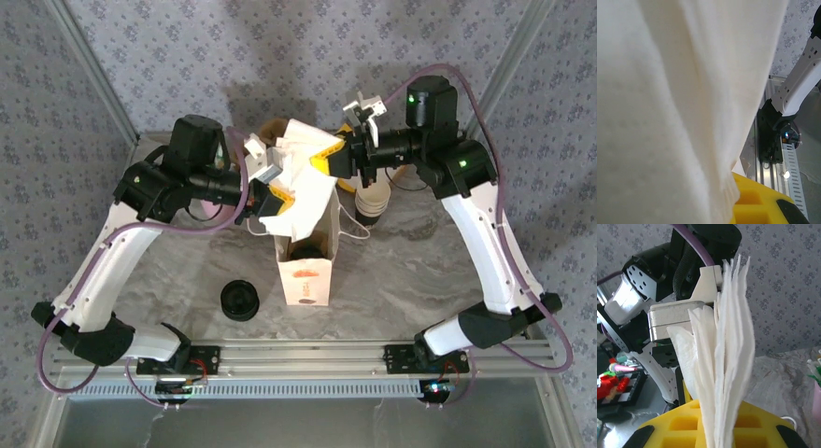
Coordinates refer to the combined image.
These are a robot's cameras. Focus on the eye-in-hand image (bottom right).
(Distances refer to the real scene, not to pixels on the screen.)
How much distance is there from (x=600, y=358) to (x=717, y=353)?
1.696 meters

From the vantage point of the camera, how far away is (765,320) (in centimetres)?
78.1

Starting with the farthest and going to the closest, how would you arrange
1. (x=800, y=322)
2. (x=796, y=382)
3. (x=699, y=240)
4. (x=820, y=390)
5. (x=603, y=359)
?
(x=603, y=359) → (x=800, y=322) → (x=796, y=382) → (x=820, y=390) → (x=699, y=240)

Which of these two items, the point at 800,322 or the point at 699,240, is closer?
the point at 699,240

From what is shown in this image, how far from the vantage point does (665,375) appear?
20.55 inches

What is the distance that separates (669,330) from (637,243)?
2.107 ft

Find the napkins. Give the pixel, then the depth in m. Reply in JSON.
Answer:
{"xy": [726, 364], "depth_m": 0.064}

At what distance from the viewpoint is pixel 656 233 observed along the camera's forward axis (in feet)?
2.011

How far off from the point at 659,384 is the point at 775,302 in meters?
0.538

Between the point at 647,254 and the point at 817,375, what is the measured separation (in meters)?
0.460

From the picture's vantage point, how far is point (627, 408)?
2.535 ft

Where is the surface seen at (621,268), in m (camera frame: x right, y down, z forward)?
(-0.327, -0.252, 0.680)

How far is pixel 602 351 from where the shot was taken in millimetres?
1321

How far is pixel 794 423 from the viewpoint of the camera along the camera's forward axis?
541 millimetres

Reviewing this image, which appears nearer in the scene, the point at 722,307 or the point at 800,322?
the point at 722,307

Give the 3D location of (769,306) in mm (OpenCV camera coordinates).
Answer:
(248, -122, 743)

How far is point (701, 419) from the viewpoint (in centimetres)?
6.7

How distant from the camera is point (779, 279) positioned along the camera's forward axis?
0.683m
